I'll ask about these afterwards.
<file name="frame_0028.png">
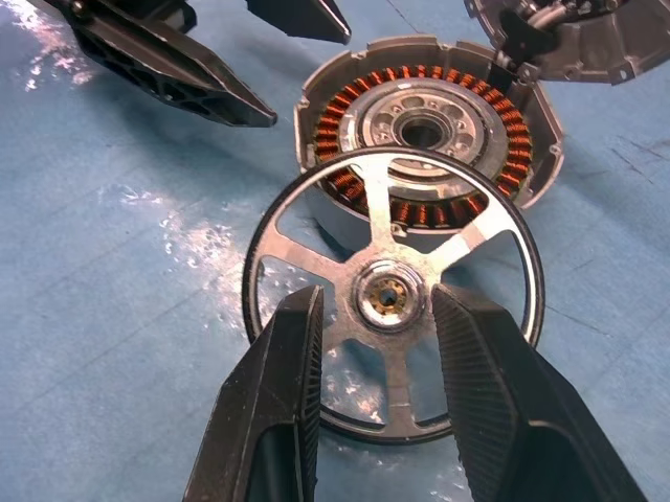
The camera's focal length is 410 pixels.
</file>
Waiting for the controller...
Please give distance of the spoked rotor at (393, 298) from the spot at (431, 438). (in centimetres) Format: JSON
{"answer_cm": 4.2}
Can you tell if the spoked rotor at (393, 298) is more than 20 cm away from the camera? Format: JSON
{"answer": false}
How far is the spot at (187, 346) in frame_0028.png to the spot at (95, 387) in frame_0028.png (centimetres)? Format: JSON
{"answer_cm": 3.2}
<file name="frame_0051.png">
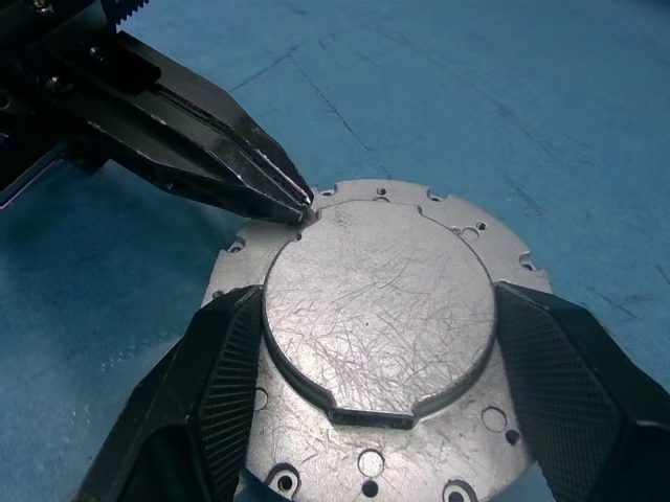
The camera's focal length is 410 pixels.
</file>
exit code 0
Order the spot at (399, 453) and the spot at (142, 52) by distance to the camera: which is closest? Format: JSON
{"answer": "spot at (399, 453)"}
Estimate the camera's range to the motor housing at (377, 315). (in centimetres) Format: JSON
{"answer_cm": 9.6}
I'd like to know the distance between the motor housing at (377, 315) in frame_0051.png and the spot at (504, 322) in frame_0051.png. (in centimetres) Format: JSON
{"answer_cm": 2.9}
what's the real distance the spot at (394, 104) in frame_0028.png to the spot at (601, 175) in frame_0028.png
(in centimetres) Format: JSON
{"answer_cm": 9.5}
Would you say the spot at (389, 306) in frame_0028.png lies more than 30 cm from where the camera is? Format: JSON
{"answer": false}
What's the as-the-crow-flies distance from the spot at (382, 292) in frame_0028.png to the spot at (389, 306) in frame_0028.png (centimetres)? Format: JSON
{"answer_cm": 0.4}
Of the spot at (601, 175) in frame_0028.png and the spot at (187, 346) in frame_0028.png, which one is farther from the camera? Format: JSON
{"answer": "spot at (601, 175) in frame_0028.png"}
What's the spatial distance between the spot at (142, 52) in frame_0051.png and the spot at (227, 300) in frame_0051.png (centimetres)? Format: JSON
{"answer_cm": 7.5}
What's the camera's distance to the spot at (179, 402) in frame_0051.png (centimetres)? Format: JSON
{"answer_cm": 6.1}
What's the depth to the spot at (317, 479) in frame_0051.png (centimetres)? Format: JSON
{"answer_cm": 7.8}
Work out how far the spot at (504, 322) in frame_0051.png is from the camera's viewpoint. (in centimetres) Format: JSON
{"answer_cm": 9.4}
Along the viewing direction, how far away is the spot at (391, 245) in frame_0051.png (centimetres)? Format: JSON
{"answer_cm": 10.8}
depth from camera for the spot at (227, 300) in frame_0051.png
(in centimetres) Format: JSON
{"answer_cm": 8.8}
